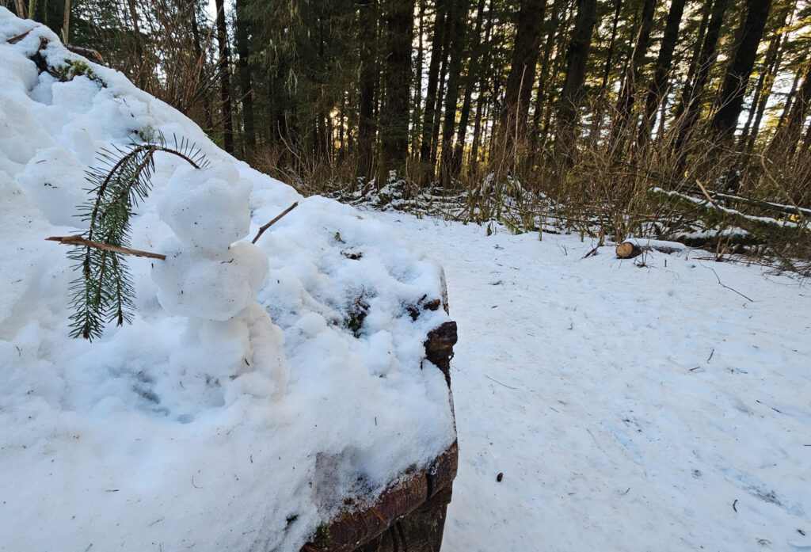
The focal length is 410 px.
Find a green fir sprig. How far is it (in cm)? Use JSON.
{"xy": [113, 230], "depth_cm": 37.5}
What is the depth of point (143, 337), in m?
0.443
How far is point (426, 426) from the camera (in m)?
0.504
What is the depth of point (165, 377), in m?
0.422
